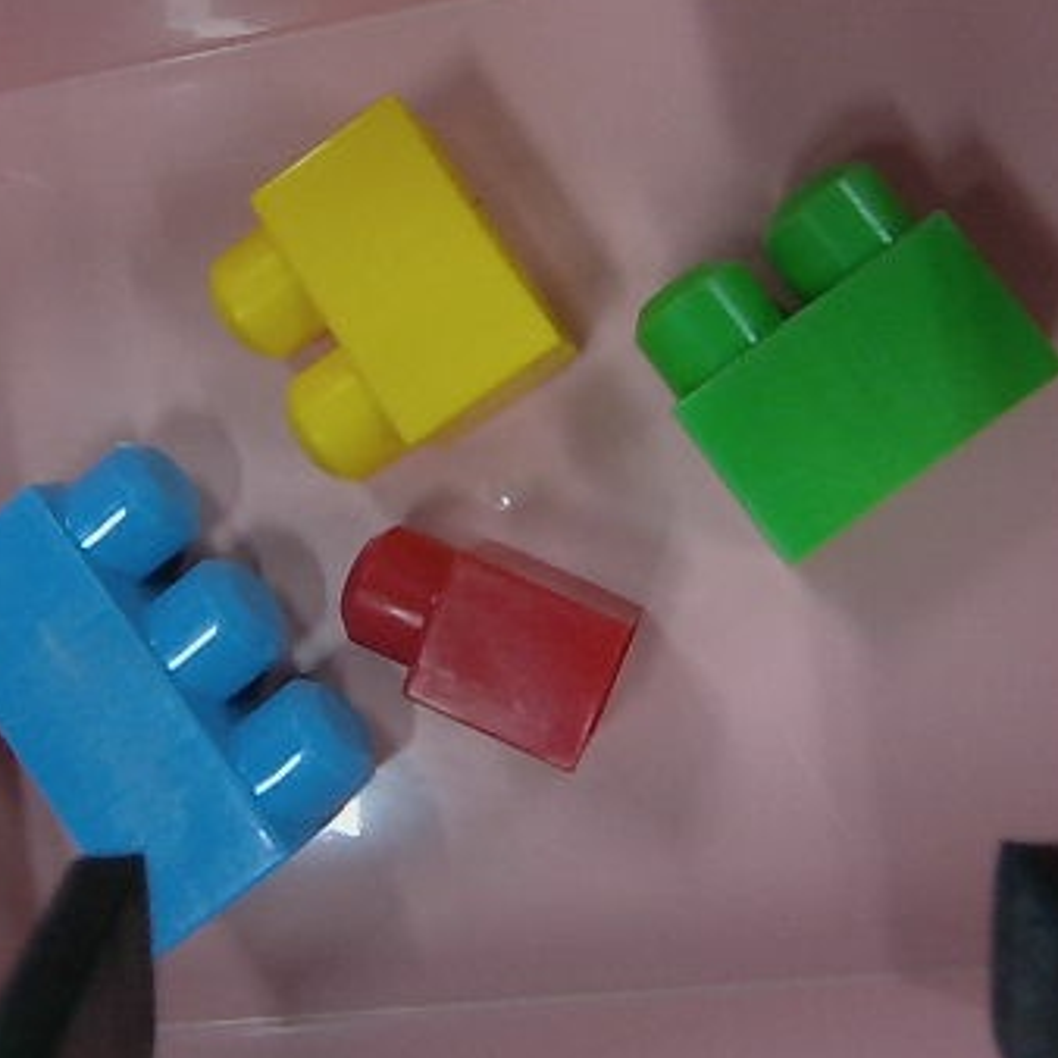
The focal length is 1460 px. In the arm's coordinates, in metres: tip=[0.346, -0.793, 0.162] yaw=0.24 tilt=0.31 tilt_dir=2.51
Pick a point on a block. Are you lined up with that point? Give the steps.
Block: at (370, 251)
Going straight down, the gripper lands at: (664, 715)
Error right in the image ≈ -0.052 m
Error up in the image ≈ 0.097 m
Image right, in the arm's axes = (cos(yaw), sin(yaw)) = (cos(0.24), sin(0.24)) = (0.971, 0.238)
Image up, in the arm's axes = (-sin(yaw), cos(yaw)) = (-0.238, 0.971)
Move = error right × image right + error up × image up = -0.052 × (0.971, 0.238) + 0.097 × (-0.238, 0.971) = (-0.074, 0.082) m
New position = tip + move = (0.346, -0.793) + (-0.074, 0.082) = (0.272, -0.711) m
Distance to move = √((-0.074)² + 0.082²) = 0.110 m
Lined up (within 0.02 m)? 0.110 ≥ 0.02, so no
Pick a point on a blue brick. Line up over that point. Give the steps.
Blue brick: at (114, 690)
Going straight down, the gripper lands at: (664, 715)
Error right in the image ≈ -0.110 m
Error up in the image ≈ 0.010 m
Image right, in the arm's axes = (cos(yaw), sin(yaw)) = (cos(0.24), sin(0.24)) = (0.971, 0.238)
Image up, in the arm's axes = (-sin(yaw), cos(yaw)) = (-0.238, 0.971)
Move = error right × image right + error up × image up = -0.110 × (0.971, 0.238) + 0.010 × (-0.238, 0.971) = (-0.109, -0.016) m
New position = tip + move = (0.346, -0.793) + (-0.109, -0.016) = (0.237, -0.809) m
Distance to move = √((-0.109)² + (-0.016)²) = 0.110 m
Lined up before moving (within 0.02 m)? 0.110 ≥ 0.02, so no
